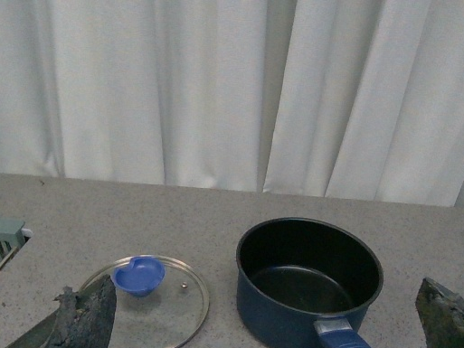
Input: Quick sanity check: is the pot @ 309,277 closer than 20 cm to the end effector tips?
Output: No
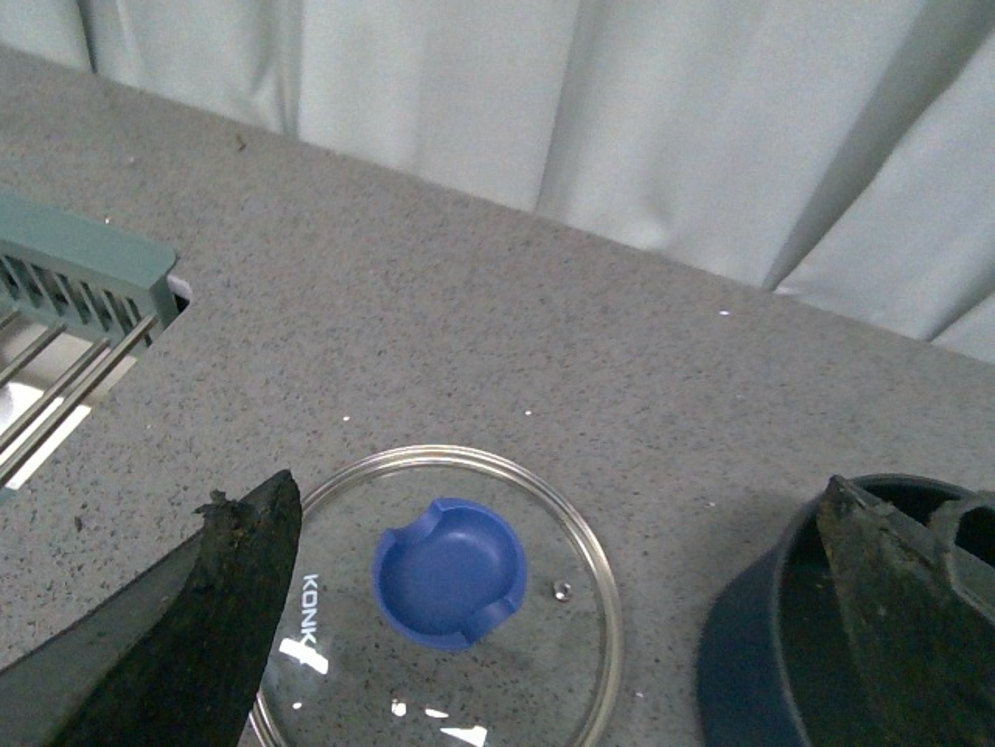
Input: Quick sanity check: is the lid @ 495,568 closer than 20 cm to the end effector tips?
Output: Yes
